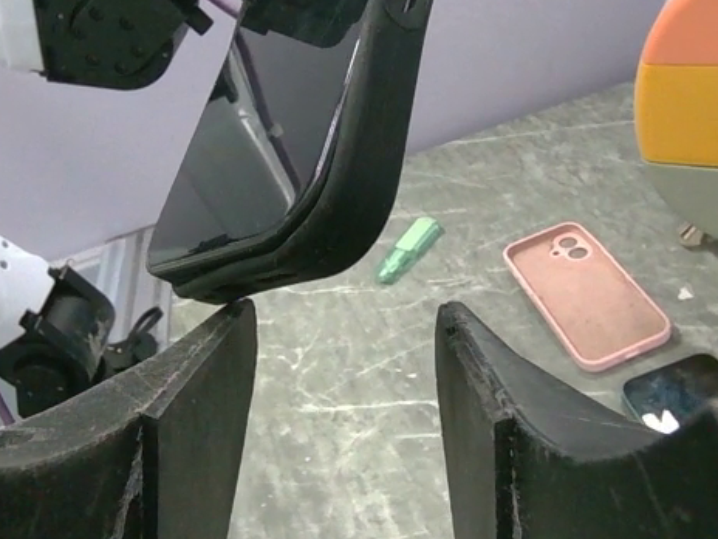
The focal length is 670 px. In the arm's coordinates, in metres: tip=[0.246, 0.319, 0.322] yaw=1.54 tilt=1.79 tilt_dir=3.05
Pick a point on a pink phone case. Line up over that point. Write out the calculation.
Pink phone case: at (608, 322)
Spot straight below the gripper: (346, 315)
Gap right in the image ≈ 0.115 m
Gap up in the image ≈ 0.263 m
Image right, in the arm's axes = (cos(yaw), sin(yaw)) = (cos(1.54), sin(1.54)) = (0.031, 1.000)
Image up, in the arm's axes = (-sin(yaw), cos(yaw)) = (-1.000, 0.031)
Move = gap right × image right + gap up × image up = 0.115 × (0.031, 1.000) + 0.263 × (-1.000, 0.031) = (-0.259, 0.123) m
Target = tip + move = (0.246, 0.319) + (-0.259, 0.123) = (-0.013, 0.442) m
Distance to move = √((-0.259)² + 0.123²) = 0.287 m
Lined up already (within 0.02 m)? 0.287 ≥ 0.02, so no
